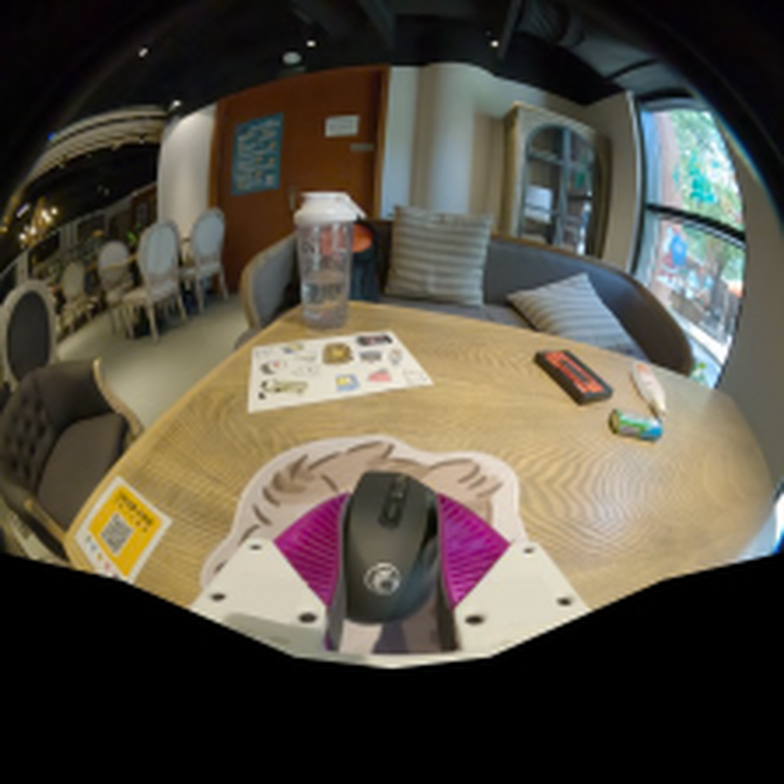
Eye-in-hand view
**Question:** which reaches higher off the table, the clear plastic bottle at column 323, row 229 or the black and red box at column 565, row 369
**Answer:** It's the clear plastic bottle.

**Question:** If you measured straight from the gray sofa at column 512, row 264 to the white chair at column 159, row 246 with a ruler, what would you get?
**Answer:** I'd say 254.9 cm.

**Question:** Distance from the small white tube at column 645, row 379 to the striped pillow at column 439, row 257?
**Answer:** Around 101.2 cm.

